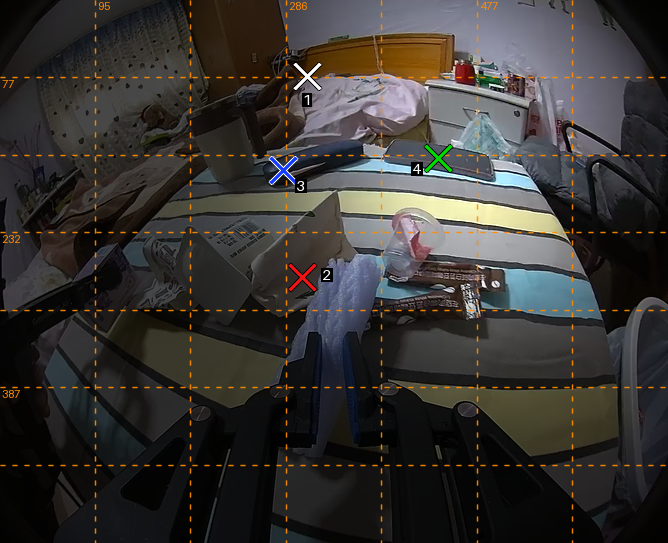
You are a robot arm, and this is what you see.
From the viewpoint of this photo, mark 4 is 12 inches away.
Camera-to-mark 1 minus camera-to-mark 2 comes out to 50 inches.
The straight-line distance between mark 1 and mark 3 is 68 inches.
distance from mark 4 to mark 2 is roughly 11 inches
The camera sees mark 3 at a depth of 12 inches.
